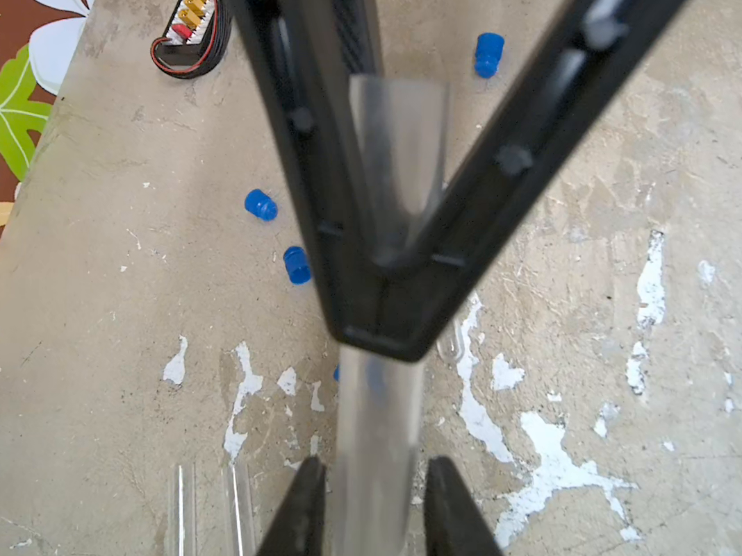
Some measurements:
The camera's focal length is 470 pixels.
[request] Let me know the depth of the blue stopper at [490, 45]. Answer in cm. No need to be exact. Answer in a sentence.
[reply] Relative to the camera, the blue stopper at [490, 45] sits at a depth of 28 cm.
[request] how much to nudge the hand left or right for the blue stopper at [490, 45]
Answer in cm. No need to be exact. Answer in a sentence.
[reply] Seen from the wrist camera, the blue stopper at [490, 45] is offset from the fingertips by 7 cm right.
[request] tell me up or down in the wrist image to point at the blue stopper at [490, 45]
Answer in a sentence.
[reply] In the camera picture, the vertical way to aim at the blue stopper at [490, 45] is up.
